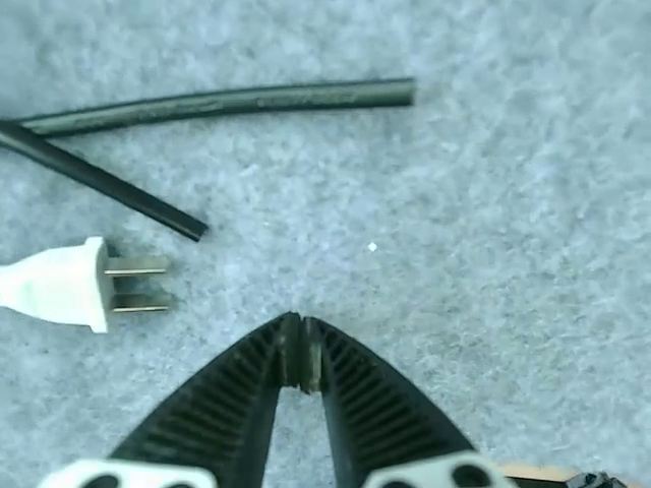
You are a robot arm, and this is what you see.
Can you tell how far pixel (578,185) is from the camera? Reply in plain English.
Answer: It's about 11.1 centimetres away.
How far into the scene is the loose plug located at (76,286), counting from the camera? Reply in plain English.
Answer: Somewhere near 11.1 centimetres.
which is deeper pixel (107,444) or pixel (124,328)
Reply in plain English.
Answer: Pixel (107,444) lies farther out.
